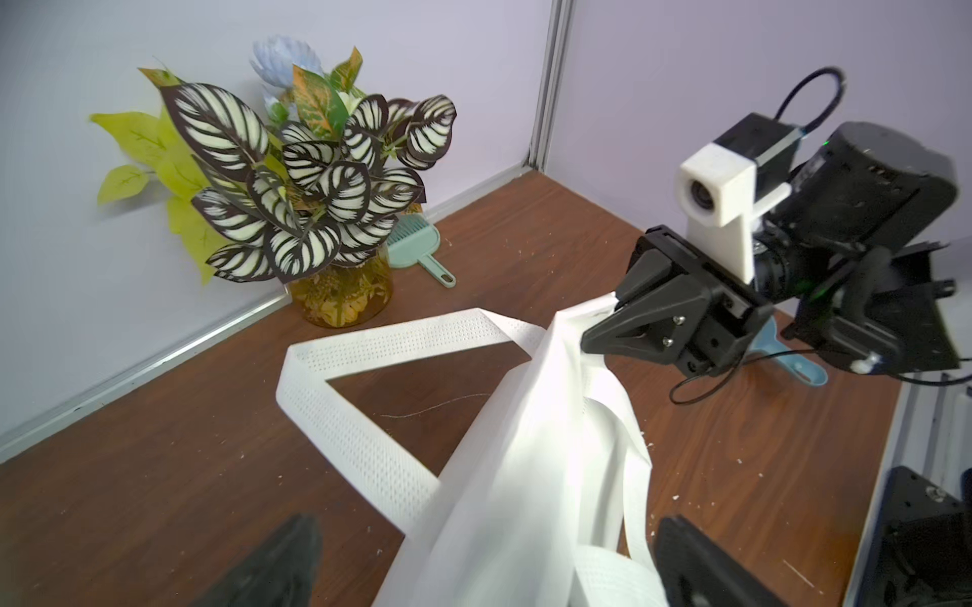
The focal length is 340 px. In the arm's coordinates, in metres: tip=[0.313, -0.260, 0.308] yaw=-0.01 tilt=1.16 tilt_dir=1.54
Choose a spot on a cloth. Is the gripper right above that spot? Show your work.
Cloth: at (525, 472)
Spot straight below the gripper: (473, 597)
Error right in the image ≈ 0.019 m
Error up in the image ≈ 0.029 m
Image right, in the arm's axes = (cos(yaw), sin(yaw)) = (cos(-0.01), sin(-0.01)) = (1.000, -0.010)
Image up, in the arm's axes = (-sin(yaw), cos(yaw)) = (0.010, 1.000)
Move = error right * image right + error up * image up = 0.019 * (1.000, -0.010) + 0.029 * (0.010, 1.000) = (0.019, 0.029) m
Target = tip + move = (0.313, -0.260) + (0.019, 0.029) = (0.332, -0.231) m
Length of the move = sqrt(0.019^2 + 0.029^2) = 0.035 m
Lined up (within 0.02 m)? 0.035 >= 0.02, so no
